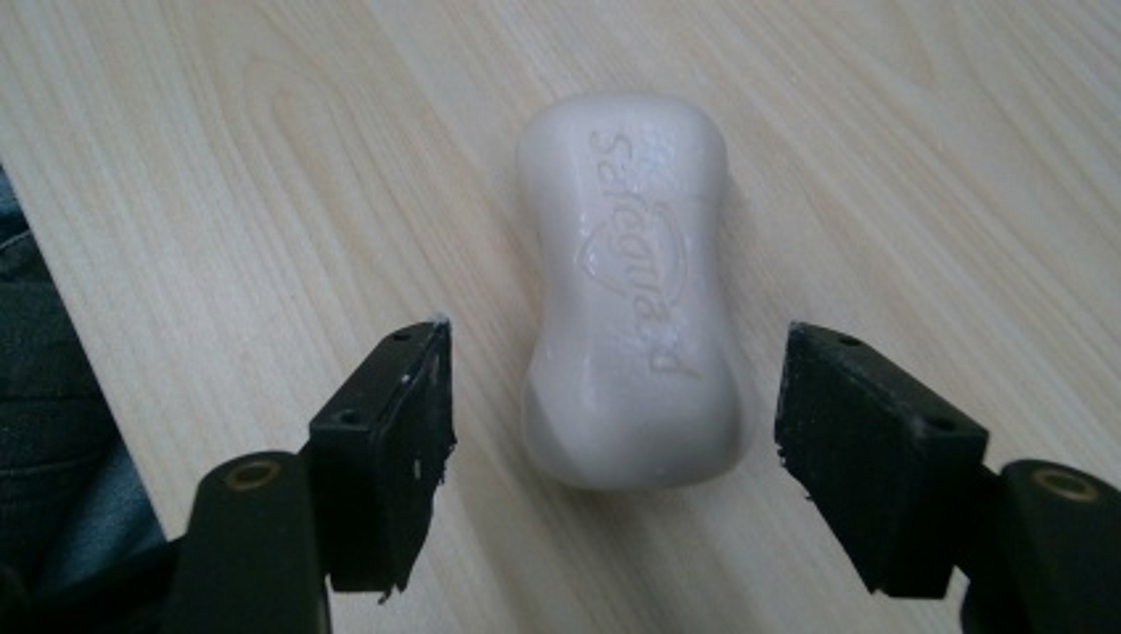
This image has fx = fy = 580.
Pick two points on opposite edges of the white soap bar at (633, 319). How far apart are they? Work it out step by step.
True size: about 8.6 cm
Endpoints: (629, 95), (637, 486)
Size in pixels = sqrt((637 - 629)^2 + (486 - 95)^2) = 391 px
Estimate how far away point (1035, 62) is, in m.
0.177
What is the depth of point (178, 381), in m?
0.142
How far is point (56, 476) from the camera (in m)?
0.191
